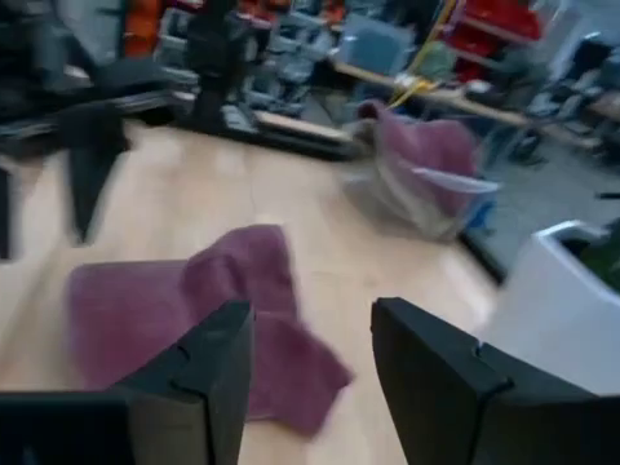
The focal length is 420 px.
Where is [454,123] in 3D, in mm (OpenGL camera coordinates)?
(195, 149, -590)

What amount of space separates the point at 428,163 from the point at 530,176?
4.223 metres

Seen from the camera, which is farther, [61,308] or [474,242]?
[474,242]

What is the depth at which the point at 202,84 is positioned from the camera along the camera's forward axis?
622mm

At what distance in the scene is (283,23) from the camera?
84.63 inches

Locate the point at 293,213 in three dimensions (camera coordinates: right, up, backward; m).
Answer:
(-0.022, 0.024, -0.533)

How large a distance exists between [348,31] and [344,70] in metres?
0.192

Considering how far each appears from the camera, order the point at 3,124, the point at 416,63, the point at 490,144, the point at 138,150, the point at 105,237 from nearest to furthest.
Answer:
the point at 3,124, the point at 105,237, the point at 138,150, the point at 416,63, the point at 490,144

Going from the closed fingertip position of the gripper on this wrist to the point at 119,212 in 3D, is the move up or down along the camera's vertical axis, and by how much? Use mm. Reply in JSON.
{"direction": "up", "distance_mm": 40}

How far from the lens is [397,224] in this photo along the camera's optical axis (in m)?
0.609

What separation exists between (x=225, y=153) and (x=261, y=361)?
1.328 ft

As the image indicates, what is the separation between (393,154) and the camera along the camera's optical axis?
1.812ft

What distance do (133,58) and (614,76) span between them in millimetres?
5668

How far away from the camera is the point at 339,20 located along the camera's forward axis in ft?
7.330

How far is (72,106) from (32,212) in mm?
195

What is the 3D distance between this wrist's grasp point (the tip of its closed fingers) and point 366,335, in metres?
0.290

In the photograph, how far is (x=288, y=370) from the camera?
0.290 m

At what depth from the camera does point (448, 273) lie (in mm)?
539

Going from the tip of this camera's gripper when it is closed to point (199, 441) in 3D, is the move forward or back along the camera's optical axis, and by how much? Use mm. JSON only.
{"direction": "back", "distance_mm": 55}

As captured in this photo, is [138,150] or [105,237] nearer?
[105,237]

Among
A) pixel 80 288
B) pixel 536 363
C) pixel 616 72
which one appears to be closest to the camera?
pixel 80 288

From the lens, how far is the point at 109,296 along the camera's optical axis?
11.35 inches

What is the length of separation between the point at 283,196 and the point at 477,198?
25.4 cm

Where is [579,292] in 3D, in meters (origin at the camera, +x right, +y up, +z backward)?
(0.181, -0.041, -0.297)

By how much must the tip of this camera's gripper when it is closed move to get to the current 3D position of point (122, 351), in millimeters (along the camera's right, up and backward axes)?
(-125, -60, -155)

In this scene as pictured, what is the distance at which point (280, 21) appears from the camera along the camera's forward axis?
2.145m

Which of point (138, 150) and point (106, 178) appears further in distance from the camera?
point (138, 150)
